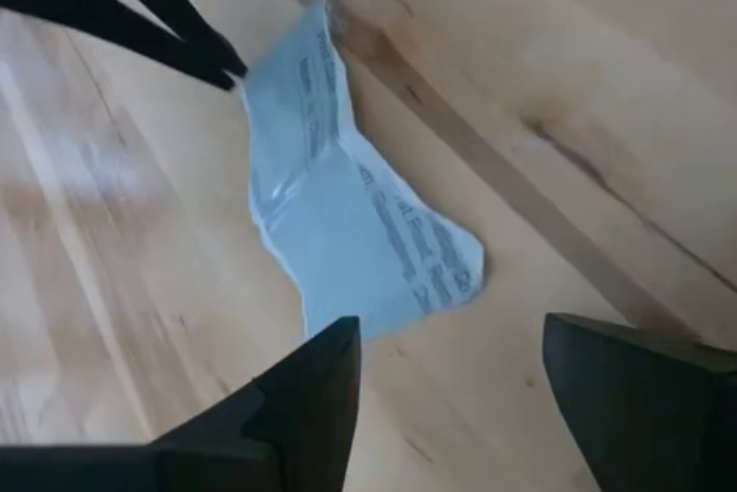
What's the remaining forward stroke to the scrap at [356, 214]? 5.0 cm.
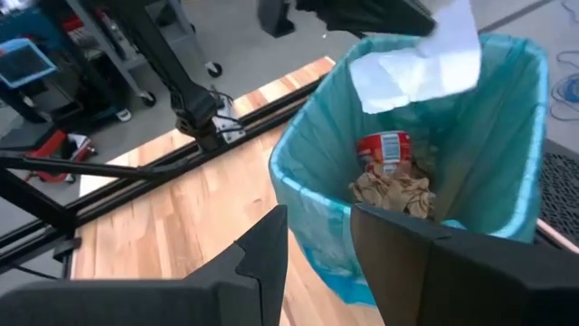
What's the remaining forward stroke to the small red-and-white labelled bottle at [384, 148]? 23.4 cm.
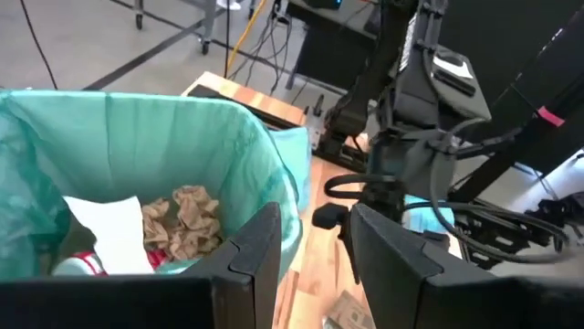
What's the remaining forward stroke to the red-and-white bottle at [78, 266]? 10.3 cm.
